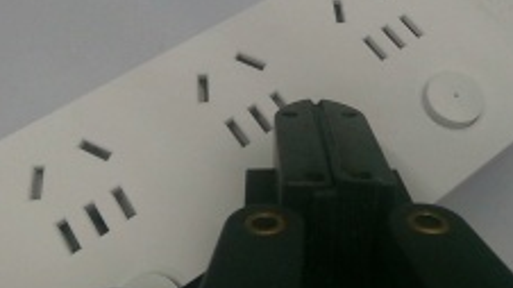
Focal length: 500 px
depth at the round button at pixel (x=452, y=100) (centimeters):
11.7
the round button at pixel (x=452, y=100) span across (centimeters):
1.4
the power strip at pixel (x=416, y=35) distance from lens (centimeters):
12.8
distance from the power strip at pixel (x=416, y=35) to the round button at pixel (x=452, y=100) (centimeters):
2.1
